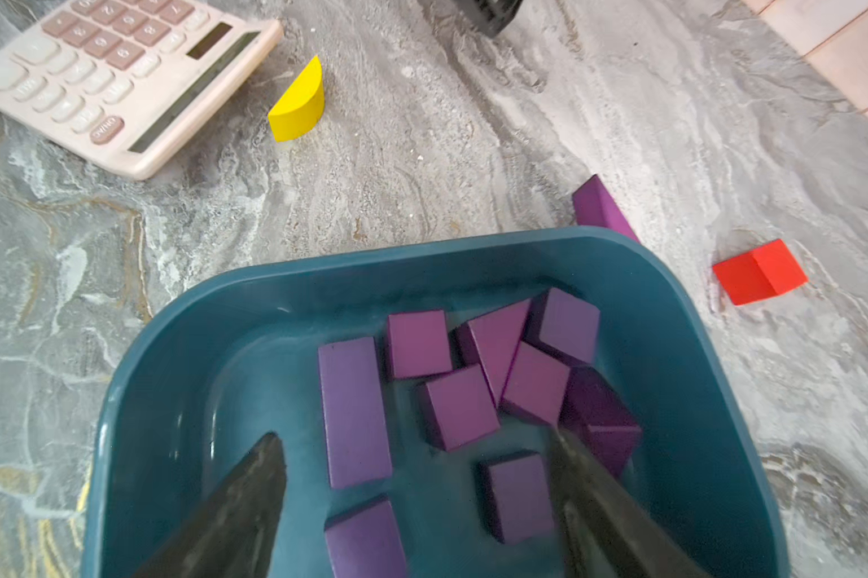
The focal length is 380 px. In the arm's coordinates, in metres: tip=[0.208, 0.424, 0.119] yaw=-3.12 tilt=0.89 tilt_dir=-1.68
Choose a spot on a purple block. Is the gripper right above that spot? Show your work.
Purple block: pixel (357, 439)
Where the gripper would land: (388, 436)
Gap right in the picture ≈ -0.014 m
Gap up in the picture ≈ -0.001 m
Picture right, in the arm's axes = (cos(yaw), sin(yaw)) = (cos(-3.12), sin(-3.12)) = (-1.000, -0.022)
Picture up, in the arm's axes = (-sin(yaw), cos(yaw)) = (0.022, -1.000)
Move = gap right × picture right + gap up × picture up = -0.014 × (-1.000, -0.022) + (-0.001) × (0.022, -1.000) = (0.014, 0.001) m
Goal = tip + move = (0.208, 0.424) + (0.014, 0.001) = (0.222, 0.425) m
Distance to move = √(0.014² + 0.001²) = 0.014 m
Lined up (within 0.02 m)? 0.014 < 0.02, so yes
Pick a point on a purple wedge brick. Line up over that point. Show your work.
Purple wedge brick: pixel (597, 418)
Where the gripper would land: (388, 436)
Gap right in the picture ≈ 0.104 m
Gap up in the picture ≈ 0.009 m
Picture right, in the arm's axes = (cos(yaw), sin(yaw)) = (cos(-3.12), sin(-3.12)) = (-1.000, -0.022)
Picture up, in the arm's axes = (-sin(yaw), cos(yaw)) = (0.022, -1.000)
Move = gap right × picture right + gap up × picture up = 0.104 × (-1.000, -0.022) + 0.009 × (0.022, -1.000) = (-0.104, -0.011) m
Goal = tip + move = (0.208, 0.424) + (-0.104, -0.011) = (0.104, 0.413) m
Distance to move = √((-0.104)² + (-0.011)²) = 0.105 m
Lined up already (within 0.02 m)? 0.105 ≥ 0.02, so no
